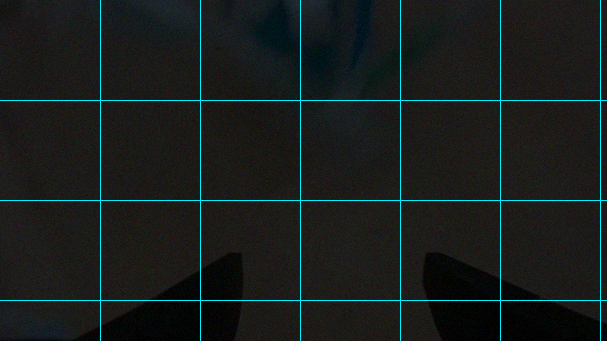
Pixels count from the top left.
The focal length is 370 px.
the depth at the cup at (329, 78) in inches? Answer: 10.8
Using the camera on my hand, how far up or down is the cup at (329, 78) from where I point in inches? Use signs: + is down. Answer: -1.9
